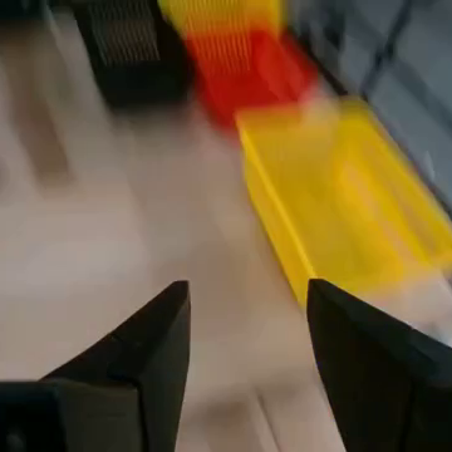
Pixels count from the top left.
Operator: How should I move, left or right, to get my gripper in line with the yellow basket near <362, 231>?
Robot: Right
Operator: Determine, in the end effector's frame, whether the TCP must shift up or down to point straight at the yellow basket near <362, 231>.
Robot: Down
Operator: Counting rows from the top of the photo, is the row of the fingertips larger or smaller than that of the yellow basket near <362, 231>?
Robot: Larger
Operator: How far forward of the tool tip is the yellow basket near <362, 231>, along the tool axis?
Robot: About 234 mm
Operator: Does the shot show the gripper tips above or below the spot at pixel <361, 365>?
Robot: Above
